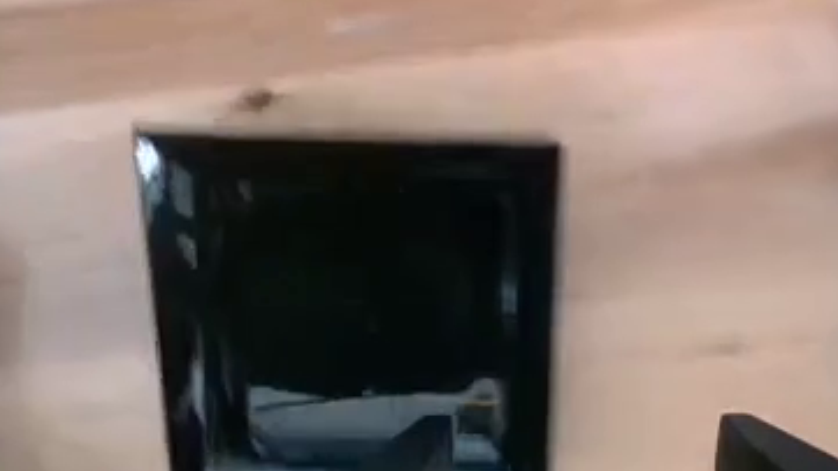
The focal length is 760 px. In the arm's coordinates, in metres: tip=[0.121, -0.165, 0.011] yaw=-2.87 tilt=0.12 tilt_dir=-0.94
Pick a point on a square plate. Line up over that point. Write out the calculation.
Square plate: at (360, 325)
Going straight down, the gripper lands at: (590, 375)
Error right in the picture ≈ -0.041 m
Error up in the picture ≈ 0.009 m
Picture right, in the arm's axes = (cos(yaw), sin(yaw)) = (cos(-2.87), sin(-2.87)) = (-0.963, -0.268)
Picture up, in the arm's axes = (-sin(yaw), cos(yaw)) = (0.268, -0.963)
Move = error right · picture right + error up · picture up = -0.041 · (-0.963, -0.268) + 0.009 · (0.268, -0.963) = (0.042, 0.002) m
Target = tip + move = (0.121, -0.165) + (0.042, 0.002) = (0.163, -0.163) m
Length of the move = √(0.042² + 0.002²) = 0.042 m
Lined up already (within 0.02 m)? 0.042 ≥ 0.02, so no
